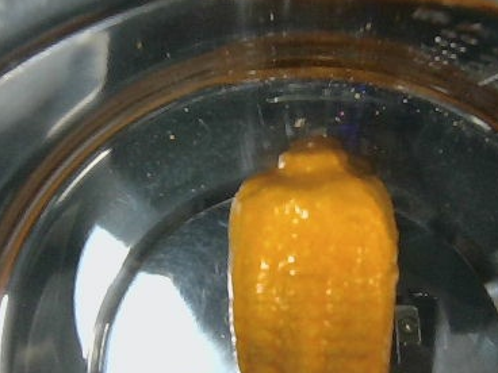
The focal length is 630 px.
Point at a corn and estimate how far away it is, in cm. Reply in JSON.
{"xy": [313, 223], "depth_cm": 14.2}
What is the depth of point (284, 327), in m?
0.14
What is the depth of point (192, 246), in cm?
19.7
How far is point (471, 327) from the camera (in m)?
0.19
